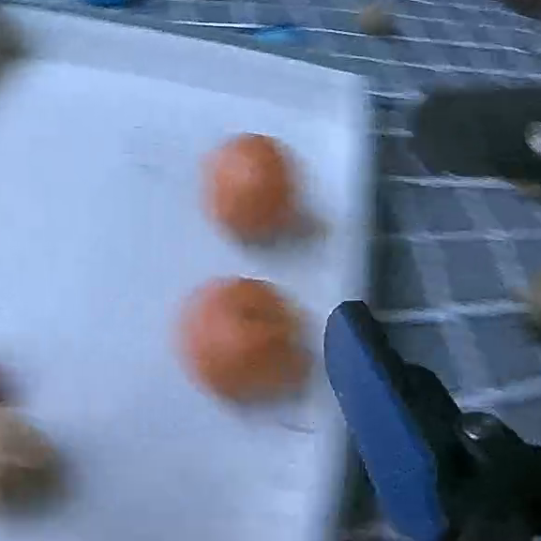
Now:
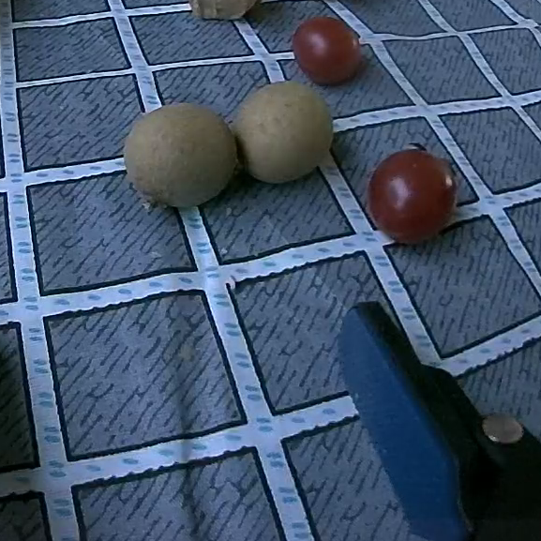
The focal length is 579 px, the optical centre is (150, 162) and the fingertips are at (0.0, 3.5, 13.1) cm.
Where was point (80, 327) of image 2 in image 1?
[522, 409]
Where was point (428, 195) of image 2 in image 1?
out of view
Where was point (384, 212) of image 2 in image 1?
out of view
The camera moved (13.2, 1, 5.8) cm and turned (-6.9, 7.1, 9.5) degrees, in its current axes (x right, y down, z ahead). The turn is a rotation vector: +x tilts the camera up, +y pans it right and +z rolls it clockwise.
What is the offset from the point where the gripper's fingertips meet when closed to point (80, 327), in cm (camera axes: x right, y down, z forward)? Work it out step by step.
Same point in image 1: (522, 409)
Lens distortion: too large to triangulate
Estimated depth ≈ 12.2 cm
Right of the camera = (x − centre x) × depth ÷ focal length = (80 − 150) × 12.2 ÷ 579 = -1.5 cm
Down from the camera = (y − centre y) × depth ÷ focal length = (327 − 162) × 12.2 ÷ 579 = 3.5 cm
Offset = (right, down, depth) − fingertips = (-1.5, 3.5, 12.2) − (0.0, 3.5, 13.1) = (-1.5, 0.0, -0.9) cm
Is that point where the fingertips would close? yes
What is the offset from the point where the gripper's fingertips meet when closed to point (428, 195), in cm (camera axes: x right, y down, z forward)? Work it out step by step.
Same point in image 1: out of view, so can't triangulate
Estimated depth ≈ 12.8 cm
Right of the camera ≈ 6.7 cm
Down from the camera ≈ 0.8 cm
Offset = (right, down, depth) − fingertips = (6.7, 0.8, 12.8) − (0.0, 3.5, 13.1) = (6.7, -2.7, -0.3) cm
Is that point where the fingertips would close? no
